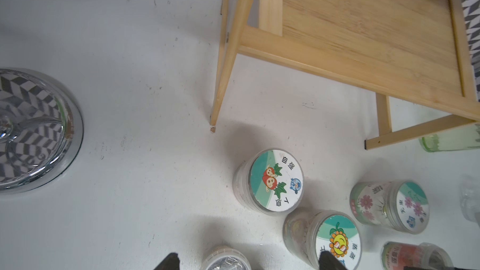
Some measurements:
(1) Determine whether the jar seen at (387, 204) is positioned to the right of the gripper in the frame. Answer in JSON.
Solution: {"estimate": true}
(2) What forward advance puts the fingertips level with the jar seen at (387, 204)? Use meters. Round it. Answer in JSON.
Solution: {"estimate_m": 0.16}
